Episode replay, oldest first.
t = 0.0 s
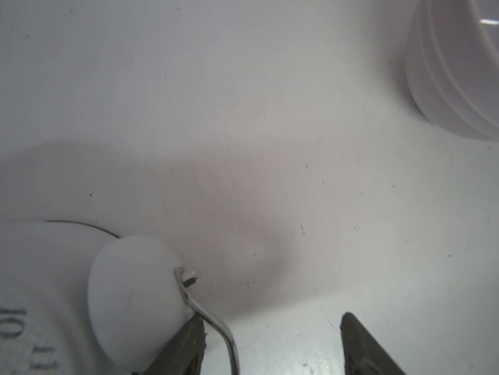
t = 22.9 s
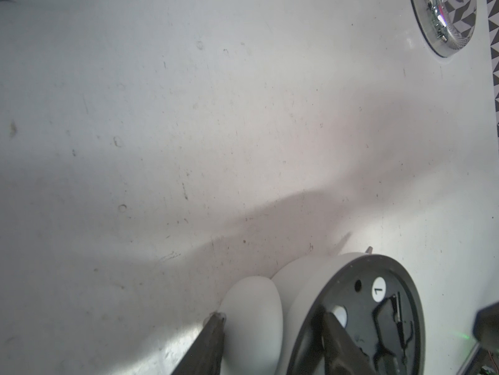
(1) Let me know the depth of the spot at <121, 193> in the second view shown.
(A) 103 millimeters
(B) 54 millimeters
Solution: (A)
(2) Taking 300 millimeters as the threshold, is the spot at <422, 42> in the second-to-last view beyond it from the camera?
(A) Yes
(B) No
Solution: (B)
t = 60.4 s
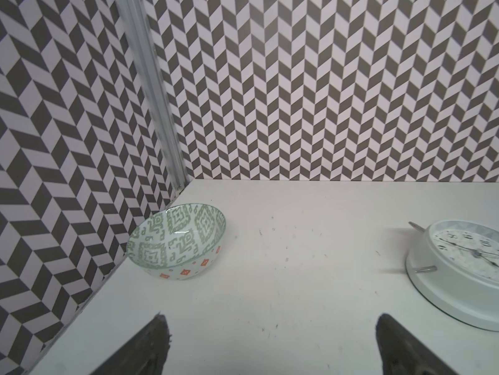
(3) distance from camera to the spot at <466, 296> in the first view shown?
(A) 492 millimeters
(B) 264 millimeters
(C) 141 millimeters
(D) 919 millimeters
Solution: (C)
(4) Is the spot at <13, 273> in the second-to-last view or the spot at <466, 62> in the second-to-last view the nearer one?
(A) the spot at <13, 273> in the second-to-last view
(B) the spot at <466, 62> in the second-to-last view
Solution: (A)
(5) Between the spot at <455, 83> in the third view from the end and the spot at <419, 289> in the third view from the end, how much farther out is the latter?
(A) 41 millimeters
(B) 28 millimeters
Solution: (B)
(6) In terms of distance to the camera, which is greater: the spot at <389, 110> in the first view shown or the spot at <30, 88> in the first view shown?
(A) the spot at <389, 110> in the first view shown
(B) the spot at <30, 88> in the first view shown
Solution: (A)
